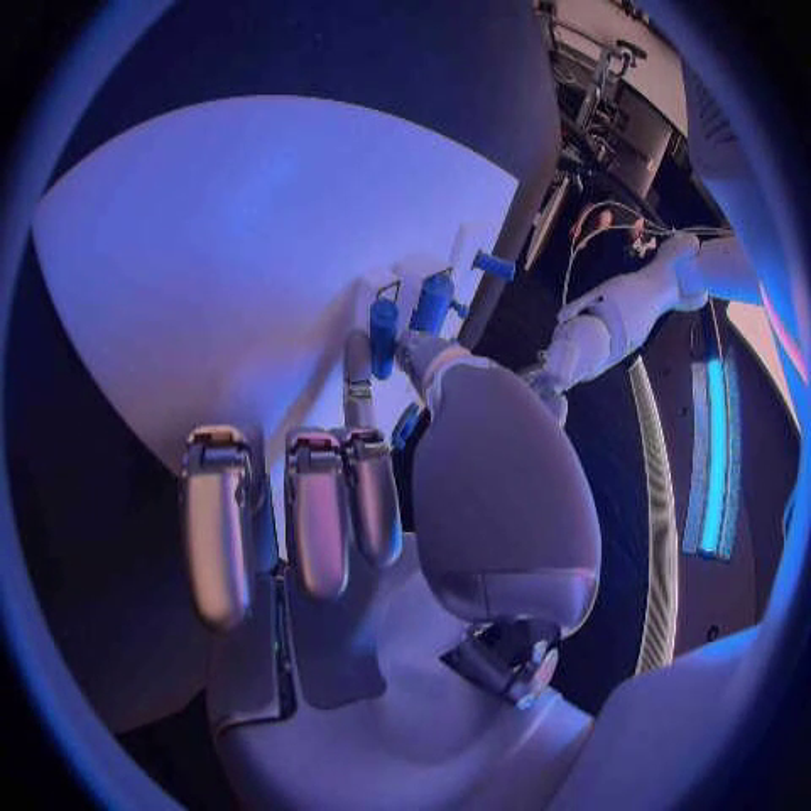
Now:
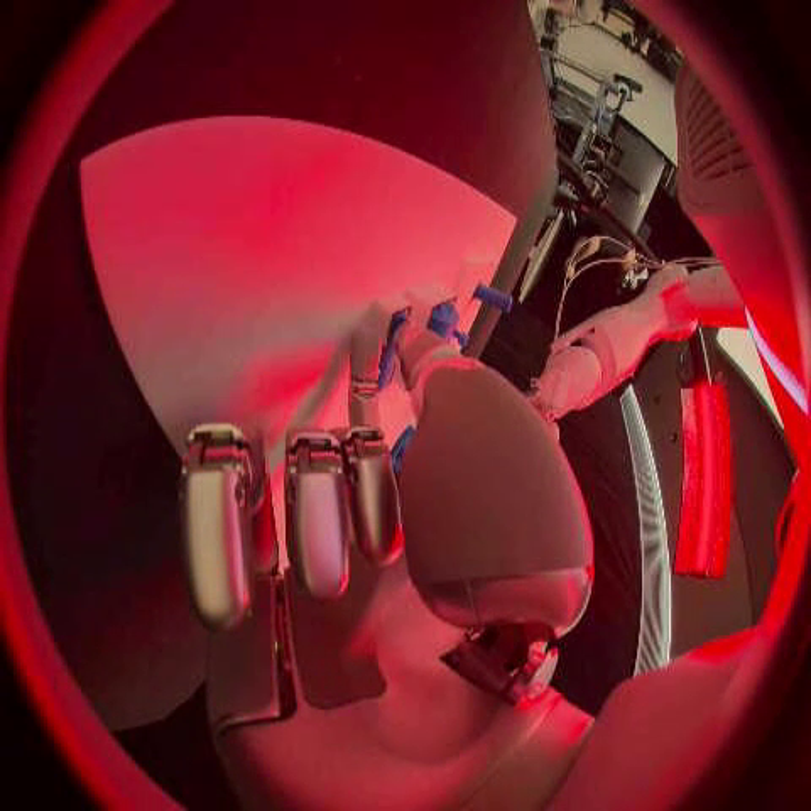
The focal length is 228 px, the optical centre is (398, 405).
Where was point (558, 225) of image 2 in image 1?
[563, 191]
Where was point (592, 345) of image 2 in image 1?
[600, 314]
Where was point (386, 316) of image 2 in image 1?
[373, 294]
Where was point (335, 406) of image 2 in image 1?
[328, 396]
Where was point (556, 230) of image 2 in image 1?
[562, 196]
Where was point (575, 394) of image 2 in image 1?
[583, 365]
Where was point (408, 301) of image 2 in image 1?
[397, 275]
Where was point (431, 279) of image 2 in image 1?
[427, 252]
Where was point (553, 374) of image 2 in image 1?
[560, 344]
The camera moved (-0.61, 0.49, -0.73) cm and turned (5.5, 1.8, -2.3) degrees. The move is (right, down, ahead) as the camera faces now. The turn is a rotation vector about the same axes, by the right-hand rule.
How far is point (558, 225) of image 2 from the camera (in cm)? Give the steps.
Match in image 1: (563, 191)
Lens distortion: too large to triangulate
Depth ≈ 114.6 cm
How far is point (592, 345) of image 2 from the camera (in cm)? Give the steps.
Match in image 1: (600, 314)
Lens distortion: too large to triangulate
Depth ≈ 32.1 cm
